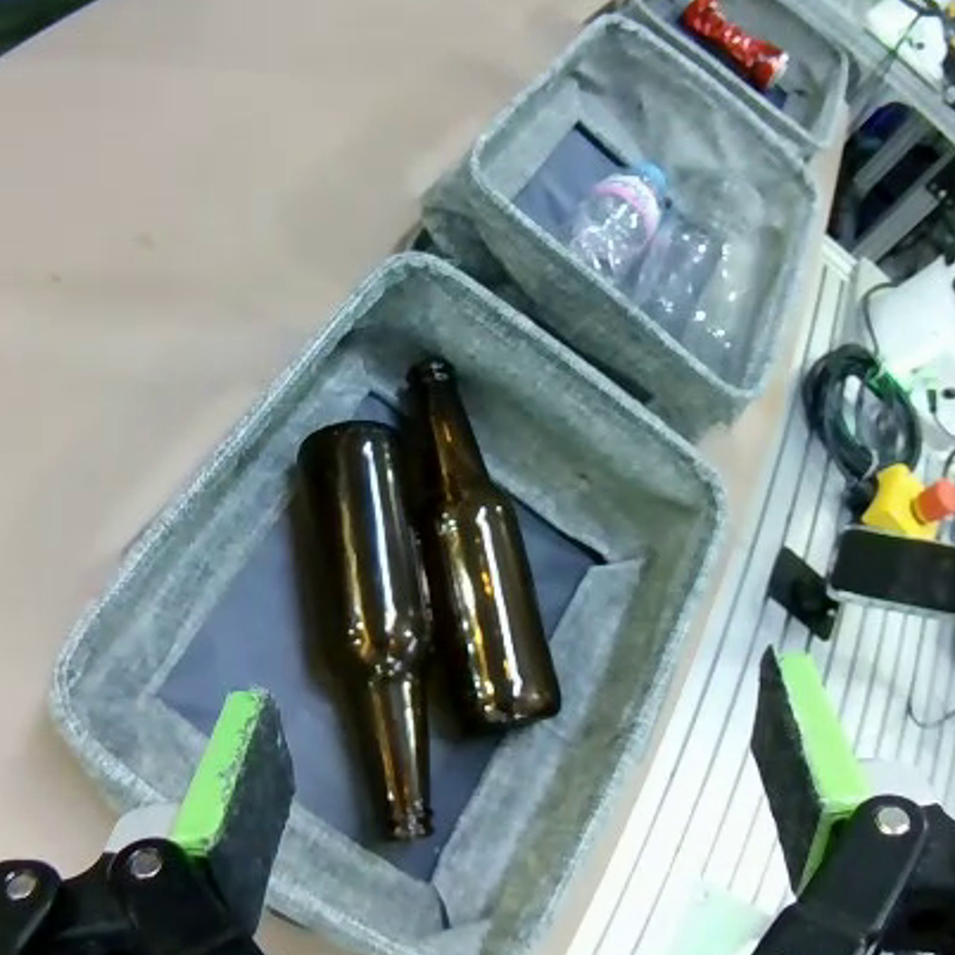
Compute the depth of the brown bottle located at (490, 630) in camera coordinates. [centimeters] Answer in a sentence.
The distance from the camera to the brown bottle located at (490, 630) is 39 centimeters.

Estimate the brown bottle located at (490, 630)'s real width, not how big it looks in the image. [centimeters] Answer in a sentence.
A grasp on the brown bottle located at (490, 630) requires a jaw opening of about 5 centimeters.

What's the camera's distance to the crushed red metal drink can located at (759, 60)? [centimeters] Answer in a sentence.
Relative to the camera, the crushed red metal drink can located at (759, 60) sits at a depth of 77 centimeters.

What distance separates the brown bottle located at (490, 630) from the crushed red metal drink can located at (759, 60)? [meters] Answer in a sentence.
The vector from the brown bottle located at (490, 630) to the crushed red metal drink can located at (759, 60) has a length of 0.72 meters.

